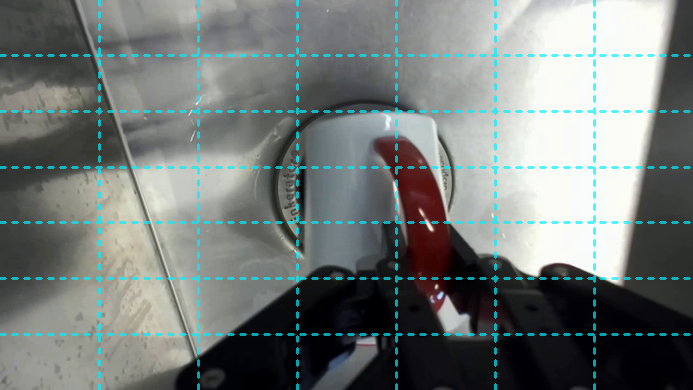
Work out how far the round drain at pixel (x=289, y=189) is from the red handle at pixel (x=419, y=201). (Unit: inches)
5.1 inches

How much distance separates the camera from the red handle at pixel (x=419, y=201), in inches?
5.6 inches

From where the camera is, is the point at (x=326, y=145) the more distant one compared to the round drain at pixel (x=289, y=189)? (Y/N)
N

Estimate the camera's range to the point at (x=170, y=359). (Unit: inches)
10.4 inches

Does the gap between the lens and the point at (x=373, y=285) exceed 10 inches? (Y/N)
N

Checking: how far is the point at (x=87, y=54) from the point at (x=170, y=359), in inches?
7.6 inches

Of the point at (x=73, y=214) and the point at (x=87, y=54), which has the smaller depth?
the point at (x=73, y=214)

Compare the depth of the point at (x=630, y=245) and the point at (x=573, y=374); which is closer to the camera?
the point at (x=573, y=374)

